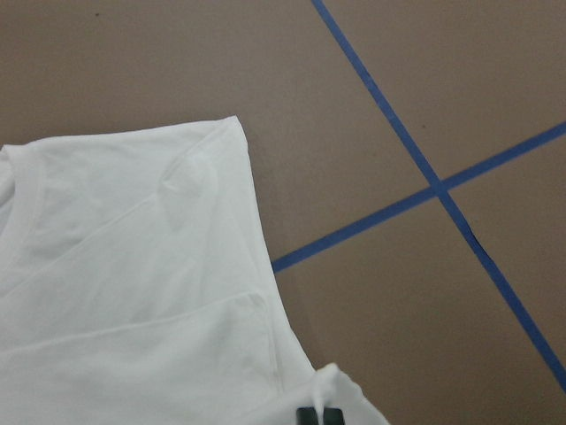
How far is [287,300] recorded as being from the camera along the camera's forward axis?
320 millimetres

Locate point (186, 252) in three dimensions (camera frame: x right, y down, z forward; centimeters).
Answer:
(-7.9, 3.4, 33.2)

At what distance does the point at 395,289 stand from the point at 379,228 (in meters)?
0.051

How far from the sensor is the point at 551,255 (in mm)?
329

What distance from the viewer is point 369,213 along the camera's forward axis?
34.5 centimetres

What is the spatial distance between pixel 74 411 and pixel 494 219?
357 mm

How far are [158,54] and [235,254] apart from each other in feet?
0.739

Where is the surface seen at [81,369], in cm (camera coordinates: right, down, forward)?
(-15.1, 11.8, 30.4)

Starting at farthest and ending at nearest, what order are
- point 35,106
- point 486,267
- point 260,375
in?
point 35,106 → point 486,267 → point 260,375

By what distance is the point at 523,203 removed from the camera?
0.345m

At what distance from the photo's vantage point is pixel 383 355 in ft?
0.999

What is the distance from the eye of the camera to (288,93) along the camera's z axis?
1.277 feet

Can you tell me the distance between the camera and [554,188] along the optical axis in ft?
1.145

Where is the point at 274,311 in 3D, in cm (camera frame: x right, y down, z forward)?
(-0.7, 7.5, 30.7)

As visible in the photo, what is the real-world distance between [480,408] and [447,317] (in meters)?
0.065

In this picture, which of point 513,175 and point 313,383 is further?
point 513,175

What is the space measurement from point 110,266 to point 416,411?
0.257 metres

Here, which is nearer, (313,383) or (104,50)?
(313,383)

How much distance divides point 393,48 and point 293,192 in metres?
0.184

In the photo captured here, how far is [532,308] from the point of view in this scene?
314 mm

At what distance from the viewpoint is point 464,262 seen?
328 mm

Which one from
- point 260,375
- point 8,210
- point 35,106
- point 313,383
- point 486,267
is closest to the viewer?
point 313,383
